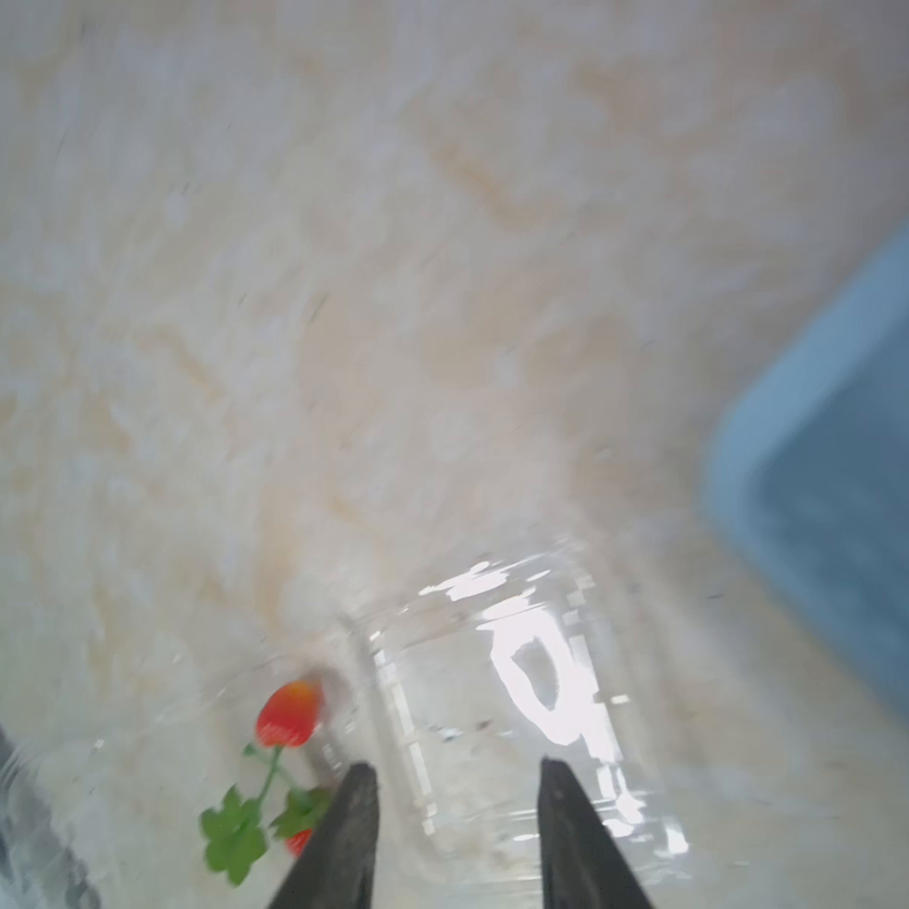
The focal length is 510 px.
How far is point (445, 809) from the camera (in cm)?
19.2
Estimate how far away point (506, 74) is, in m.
0.191
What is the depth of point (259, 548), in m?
0.216
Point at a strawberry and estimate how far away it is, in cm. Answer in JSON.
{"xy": [290, 711], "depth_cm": 19.2}
